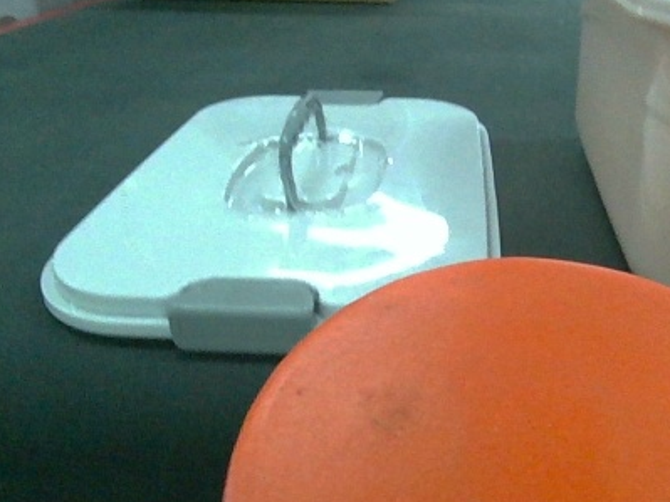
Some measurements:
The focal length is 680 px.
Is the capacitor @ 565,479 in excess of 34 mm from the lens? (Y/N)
Y.
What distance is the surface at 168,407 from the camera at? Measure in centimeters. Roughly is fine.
Approx. 30 cm.
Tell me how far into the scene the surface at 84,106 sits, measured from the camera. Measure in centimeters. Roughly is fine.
Approx. 68 cm.
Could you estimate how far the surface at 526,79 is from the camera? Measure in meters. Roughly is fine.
Approx. 0.72 m.
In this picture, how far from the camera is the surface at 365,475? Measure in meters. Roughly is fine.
Approx. 0.07 m.
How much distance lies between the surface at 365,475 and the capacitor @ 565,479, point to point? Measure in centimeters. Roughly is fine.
Approx. 2 cm.
